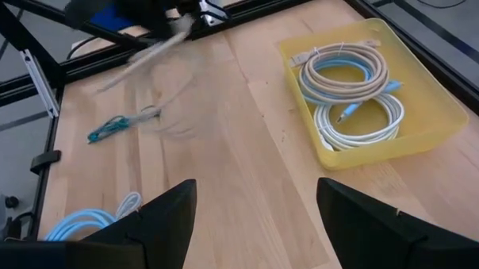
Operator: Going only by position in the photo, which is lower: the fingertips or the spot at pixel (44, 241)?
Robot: the spot at pixel (44, 241)
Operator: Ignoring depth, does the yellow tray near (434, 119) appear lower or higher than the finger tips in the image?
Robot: higher
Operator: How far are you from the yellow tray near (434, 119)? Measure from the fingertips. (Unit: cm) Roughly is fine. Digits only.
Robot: 40
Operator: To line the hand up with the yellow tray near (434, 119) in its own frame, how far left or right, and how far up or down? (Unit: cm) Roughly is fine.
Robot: right: 29; down: 4
